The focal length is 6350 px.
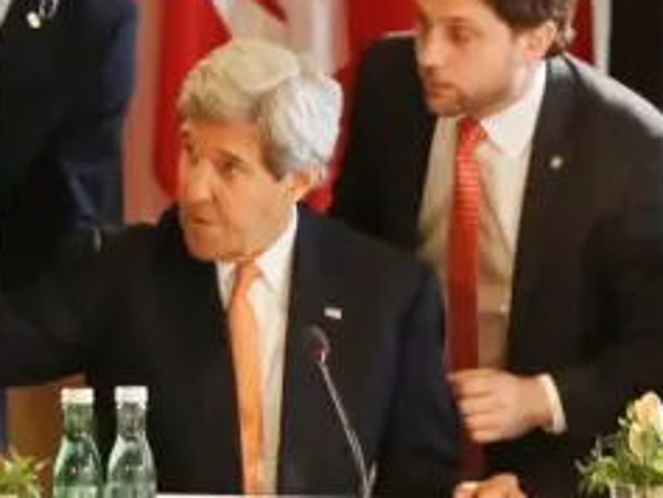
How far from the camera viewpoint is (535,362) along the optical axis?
10.0 m

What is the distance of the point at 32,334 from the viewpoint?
9394mm

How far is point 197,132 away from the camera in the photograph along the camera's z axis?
9154mm

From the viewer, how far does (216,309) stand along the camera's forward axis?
9.22 metres

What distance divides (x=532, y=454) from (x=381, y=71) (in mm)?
888

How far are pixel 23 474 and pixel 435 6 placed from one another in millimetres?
2382

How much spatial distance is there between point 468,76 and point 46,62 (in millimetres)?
1328

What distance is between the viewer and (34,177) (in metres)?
11.2

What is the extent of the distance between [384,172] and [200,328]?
1.20 metres

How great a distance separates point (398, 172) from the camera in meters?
10.3

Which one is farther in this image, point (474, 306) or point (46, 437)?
point (46, 437)

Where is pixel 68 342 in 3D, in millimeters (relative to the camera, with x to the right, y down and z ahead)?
(-389, 139, 9387)

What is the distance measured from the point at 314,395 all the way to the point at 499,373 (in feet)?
1.62

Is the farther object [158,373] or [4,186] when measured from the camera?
[4,186]

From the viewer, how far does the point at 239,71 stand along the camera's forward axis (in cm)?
919

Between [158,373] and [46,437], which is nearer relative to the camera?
[158,373]

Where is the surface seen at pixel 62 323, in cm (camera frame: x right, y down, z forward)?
(-40, 11, 937)

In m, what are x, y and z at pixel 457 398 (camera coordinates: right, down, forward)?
(0.19, 0.22, 9.54)

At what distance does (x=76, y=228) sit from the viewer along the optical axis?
11.2 metres

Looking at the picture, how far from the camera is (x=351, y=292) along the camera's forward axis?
927 cm

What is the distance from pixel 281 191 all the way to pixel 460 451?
0.65 m
